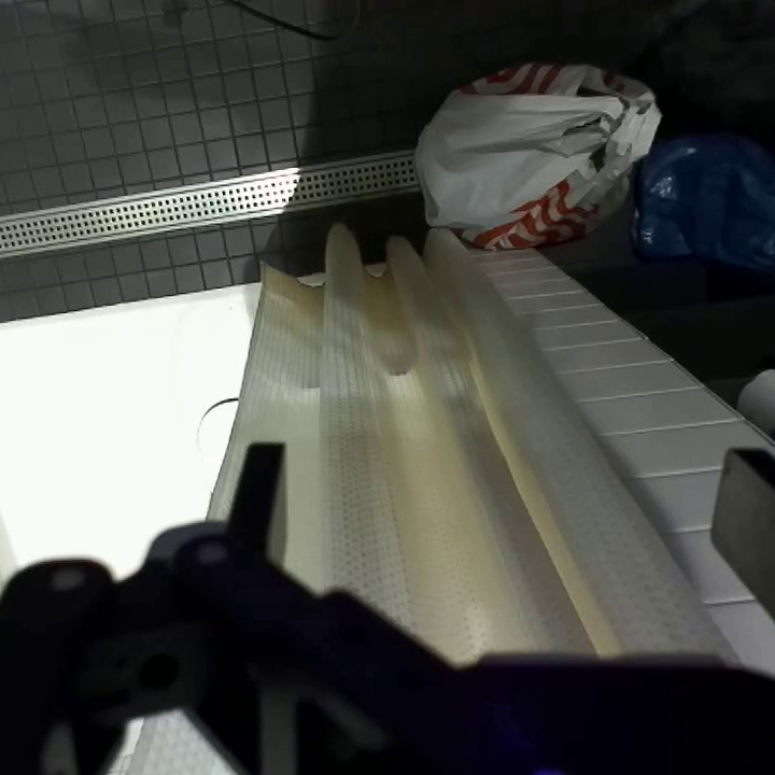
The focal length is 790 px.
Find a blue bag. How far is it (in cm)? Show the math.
Location: (741, 208)
Edge pixels: (763, 269), (774, 159)
Span in the image = √((774 − 763)² + (269 − 159)²) = 111 px
Actual span ≈ 17.4 cm
Distance from the camera = focal length × actual span ÷ span in the image = 790 × 17.4 ÷ 111 = 123.8 cm
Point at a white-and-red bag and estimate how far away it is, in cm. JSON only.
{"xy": [535, 138], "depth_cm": 121.8}
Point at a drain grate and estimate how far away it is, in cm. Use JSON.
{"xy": [378, 175], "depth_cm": 144.0}
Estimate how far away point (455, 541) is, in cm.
54.3
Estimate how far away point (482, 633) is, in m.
0.45
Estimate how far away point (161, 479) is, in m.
1.61
